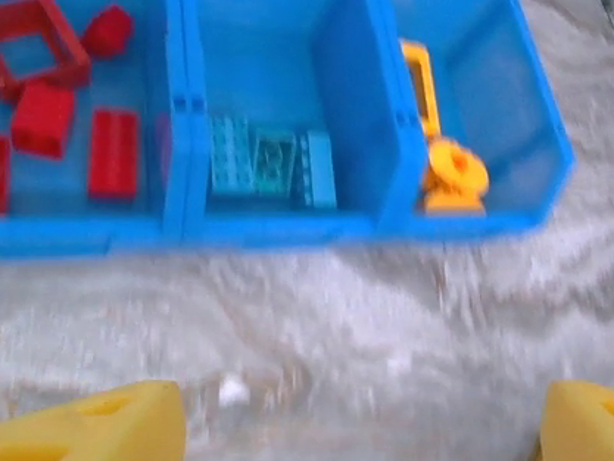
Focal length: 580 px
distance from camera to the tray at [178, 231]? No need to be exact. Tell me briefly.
Around 0.37 metres.
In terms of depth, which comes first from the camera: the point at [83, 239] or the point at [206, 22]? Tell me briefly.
Should be the point at [83, 239].
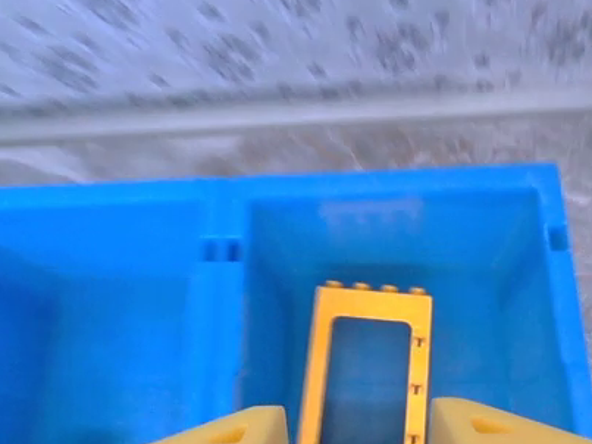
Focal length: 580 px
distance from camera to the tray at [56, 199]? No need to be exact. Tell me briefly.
Around 0.28 metres.
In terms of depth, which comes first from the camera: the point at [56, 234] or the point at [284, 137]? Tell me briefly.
Should be the point at [56, 234].
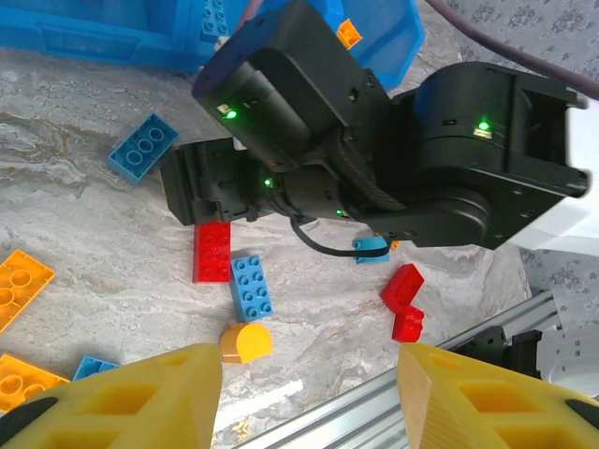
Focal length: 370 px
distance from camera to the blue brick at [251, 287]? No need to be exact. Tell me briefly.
Around 0.37 metres.
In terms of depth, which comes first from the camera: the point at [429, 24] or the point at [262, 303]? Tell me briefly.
Should be the point at [262, 303].
